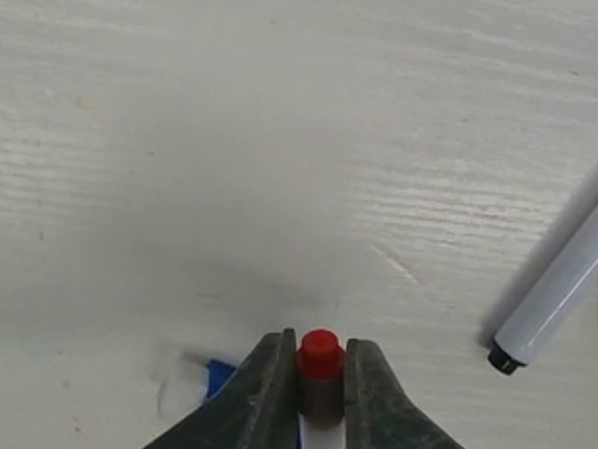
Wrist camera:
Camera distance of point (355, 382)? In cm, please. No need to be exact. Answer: The camera is 11 cm from point (355, 382).
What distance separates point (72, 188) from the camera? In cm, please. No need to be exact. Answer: The camera is 15 cm from point (72, 188).
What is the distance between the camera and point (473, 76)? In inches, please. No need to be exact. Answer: 6 in from the camera.
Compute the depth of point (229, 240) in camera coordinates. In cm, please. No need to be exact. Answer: Roughly 16 cm from the viewpoint.
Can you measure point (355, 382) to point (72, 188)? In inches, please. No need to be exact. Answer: Just about 3 in.
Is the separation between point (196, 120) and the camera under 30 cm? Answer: yes
